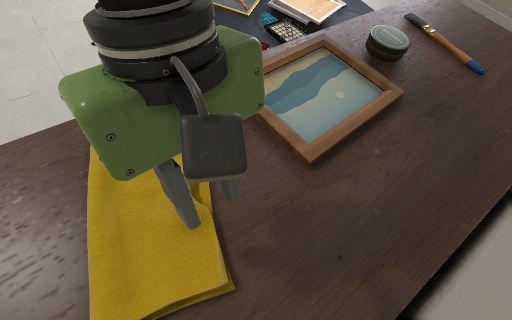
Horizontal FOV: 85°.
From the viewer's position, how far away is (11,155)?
33.4cm

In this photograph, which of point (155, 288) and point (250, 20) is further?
point (250, 20)

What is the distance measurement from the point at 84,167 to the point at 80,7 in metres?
2.012

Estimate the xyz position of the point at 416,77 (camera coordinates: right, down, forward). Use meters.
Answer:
(0.299, -0.154, 0.520)

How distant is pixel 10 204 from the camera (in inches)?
11.91

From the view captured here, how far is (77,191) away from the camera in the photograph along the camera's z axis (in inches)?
12.59

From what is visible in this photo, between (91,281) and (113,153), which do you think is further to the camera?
(91,281)

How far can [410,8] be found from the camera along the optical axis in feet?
2.187

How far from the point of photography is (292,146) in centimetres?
37.6

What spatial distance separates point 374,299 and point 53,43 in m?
2.003

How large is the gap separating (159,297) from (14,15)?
221.8 cm

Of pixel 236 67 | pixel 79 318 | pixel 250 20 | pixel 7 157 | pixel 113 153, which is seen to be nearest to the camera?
pixel 113 153

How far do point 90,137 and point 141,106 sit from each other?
28mm

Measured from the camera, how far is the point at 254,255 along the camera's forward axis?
30.6 centimetres

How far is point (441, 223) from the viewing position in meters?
0.357

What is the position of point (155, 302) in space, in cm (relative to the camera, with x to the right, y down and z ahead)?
(-9.3, 13.2, 25.9)

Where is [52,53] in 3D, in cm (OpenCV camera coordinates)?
(-113.3, -59.3, 155.5)

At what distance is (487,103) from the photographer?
0.504 metres

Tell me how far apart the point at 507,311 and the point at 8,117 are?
1748 mm

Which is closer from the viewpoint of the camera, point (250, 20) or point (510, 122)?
point (510, 122)

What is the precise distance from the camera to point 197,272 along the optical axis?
0.280m

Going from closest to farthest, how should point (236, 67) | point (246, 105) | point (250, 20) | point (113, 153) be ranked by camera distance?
point (113, 153) < point (236, 67) < point (246, 105) < point (250, 20)

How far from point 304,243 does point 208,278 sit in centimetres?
11.3
